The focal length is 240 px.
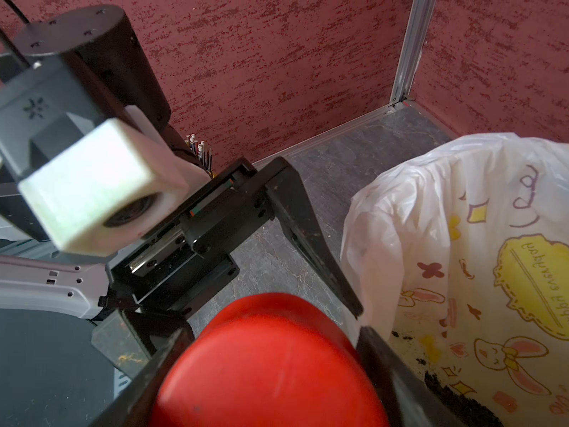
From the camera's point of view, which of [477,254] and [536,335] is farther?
[536,335]

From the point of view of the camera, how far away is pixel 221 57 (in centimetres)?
47.0

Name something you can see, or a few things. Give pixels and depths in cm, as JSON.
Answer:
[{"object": "white printed bag", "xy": [487, 229], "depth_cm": 22.5}]

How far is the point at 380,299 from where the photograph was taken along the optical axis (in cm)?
17.9

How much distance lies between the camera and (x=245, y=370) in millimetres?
61

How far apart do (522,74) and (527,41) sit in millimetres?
49

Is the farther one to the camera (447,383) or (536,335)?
(447,383)

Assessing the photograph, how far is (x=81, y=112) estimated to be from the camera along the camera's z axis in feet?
0.190

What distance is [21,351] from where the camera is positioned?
0.461m

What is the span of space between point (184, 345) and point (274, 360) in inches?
2.05

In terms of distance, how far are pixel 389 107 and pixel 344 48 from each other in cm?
23.3

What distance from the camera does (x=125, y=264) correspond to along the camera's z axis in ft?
0.422

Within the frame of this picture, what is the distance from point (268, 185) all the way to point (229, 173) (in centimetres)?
2.6

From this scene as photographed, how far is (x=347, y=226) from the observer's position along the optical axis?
0.211m

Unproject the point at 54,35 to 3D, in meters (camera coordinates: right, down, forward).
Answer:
(-0.114, -0.082, 0.110)

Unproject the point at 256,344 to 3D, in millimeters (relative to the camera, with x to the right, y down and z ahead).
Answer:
(-7, 32, 63)

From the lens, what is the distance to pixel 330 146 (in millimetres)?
632

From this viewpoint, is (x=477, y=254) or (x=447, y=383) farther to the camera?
(x=447, y=383)
